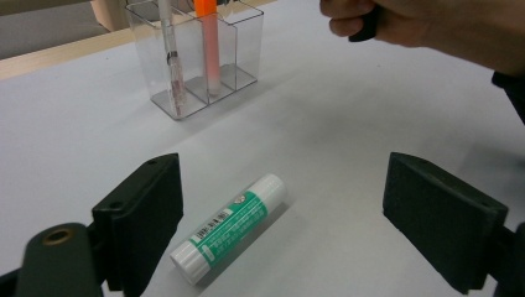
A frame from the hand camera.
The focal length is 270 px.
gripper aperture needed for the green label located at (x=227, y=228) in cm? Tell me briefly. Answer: I'd put it at 2.3 centimeters.
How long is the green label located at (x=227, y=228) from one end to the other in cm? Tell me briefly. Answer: Roughly 5.5 centimeters at its longest.
